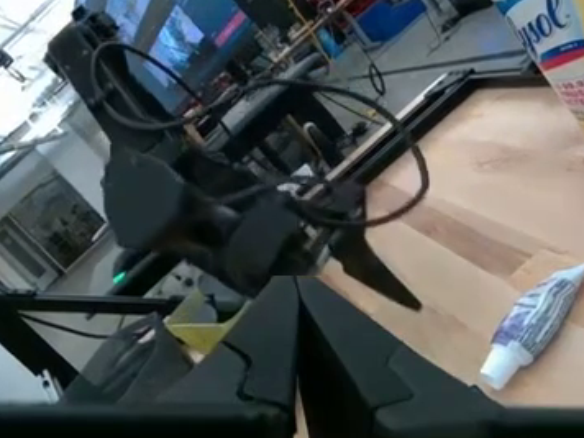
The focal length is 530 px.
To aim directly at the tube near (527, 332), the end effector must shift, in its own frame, down.
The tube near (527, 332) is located 27 cm from the end effector's fingertips.
